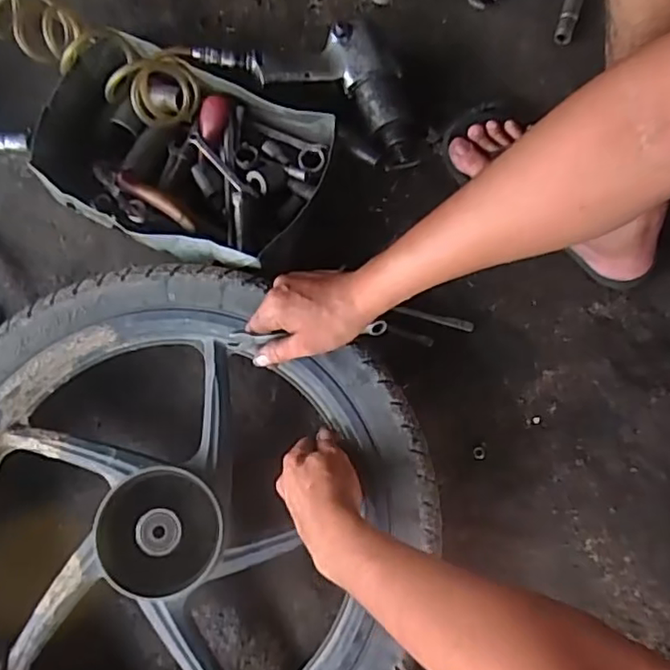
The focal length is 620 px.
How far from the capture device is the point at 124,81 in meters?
0.74

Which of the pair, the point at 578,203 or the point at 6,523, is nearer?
the point at 578,203

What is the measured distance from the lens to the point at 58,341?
66.7 cm

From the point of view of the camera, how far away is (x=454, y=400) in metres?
0.72

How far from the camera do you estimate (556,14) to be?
32.22 inches

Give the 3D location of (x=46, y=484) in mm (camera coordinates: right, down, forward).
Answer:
(-320, 165, 702)

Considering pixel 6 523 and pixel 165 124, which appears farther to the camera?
pixel 165 124

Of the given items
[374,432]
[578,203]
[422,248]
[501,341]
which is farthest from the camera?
[501,341]

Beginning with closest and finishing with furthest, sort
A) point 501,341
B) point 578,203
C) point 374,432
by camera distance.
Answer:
point 578,203
point 374,432
point 501,341

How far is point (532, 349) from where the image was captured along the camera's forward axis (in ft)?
2.36

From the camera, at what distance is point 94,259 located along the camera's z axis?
0.79m

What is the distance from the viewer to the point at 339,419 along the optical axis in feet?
2.15

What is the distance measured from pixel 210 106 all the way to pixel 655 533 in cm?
71.1

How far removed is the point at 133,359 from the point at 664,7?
623mm

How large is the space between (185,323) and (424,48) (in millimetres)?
467

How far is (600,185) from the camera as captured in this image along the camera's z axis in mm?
405

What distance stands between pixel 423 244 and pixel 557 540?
0.39 meters

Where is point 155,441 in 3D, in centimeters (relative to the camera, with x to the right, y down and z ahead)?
(-21.2, 12.6, 74.5)

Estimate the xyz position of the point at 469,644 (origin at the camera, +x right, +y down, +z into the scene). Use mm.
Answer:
(83, 191, 379)

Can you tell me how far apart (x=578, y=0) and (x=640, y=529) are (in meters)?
0.67

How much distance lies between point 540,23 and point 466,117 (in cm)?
19.3

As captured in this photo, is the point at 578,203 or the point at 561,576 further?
the point at 561,576

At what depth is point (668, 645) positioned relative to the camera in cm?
63.9
